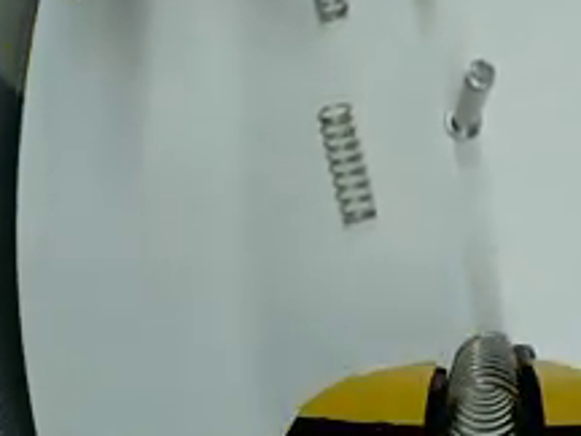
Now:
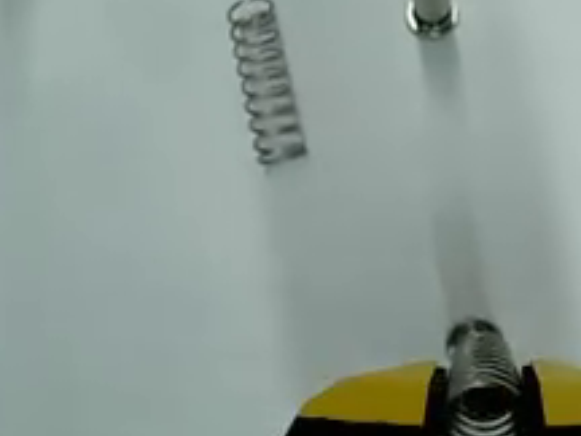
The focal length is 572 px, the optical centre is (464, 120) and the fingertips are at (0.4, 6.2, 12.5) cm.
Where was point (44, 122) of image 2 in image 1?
[154, 182]
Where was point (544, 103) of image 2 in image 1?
[541, 190]
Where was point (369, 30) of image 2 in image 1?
[418, 133]
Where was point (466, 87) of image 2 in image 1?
[487, 177]
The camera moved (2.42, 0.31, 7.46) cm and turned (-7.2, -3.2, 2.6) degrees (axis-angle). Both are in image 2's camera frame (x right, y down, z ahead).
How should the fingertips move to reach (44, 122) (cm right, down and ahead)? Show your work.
Match in image 1: (154, 182)
Lens distortion: too large to triangulate
Estimated depth ≈ 16.6 cm
Right of the camera ≈ -15.2 cm
Down from the camera ≈ 0.1 cm
From the fingertips = (right, down, depth) - fingertips = (-15.2, 0.1, 16.6) - (0.4, 6.2, 12.5) = (-15.6, -6.1, 4.1) cm
Between the fingers? no
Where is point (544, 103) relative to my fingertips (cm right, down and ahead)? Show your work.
Match in image 1: (541, 190)
Lens distortion: small
Corrected for the turn = (541, 190) rotated by (7.2, 3.2, -2.6) degrees = (575, 114)
Shift in x = 575 - 544 = 31 px
Pixels from centre = 575 - 464 = 111 px
Depth = (focal length · move right - pixels from centre · move ahead) / shift = (572 · 2.42 - 111 · 7.46) / 31 = (1384.24 - 828.06) / 31 = 556.18 / 31 = 17.9 cm
Right of the camera = (x - centre x) · depth / focal length = (544 - 464) · 17.9 / 572 = 2.5 cm
Down from the camera = (y - centre y) · depth / focal length = (103 - 120) · 17.9 / 572 = -0.5 cm
From the fingertips = (right, down, depth) - fingertips = (2.5, -0.5, 17.9) - (0.4, 6.2, 12.5) = (2.1, -6.7, 5.4) cm
Between the fingers? no
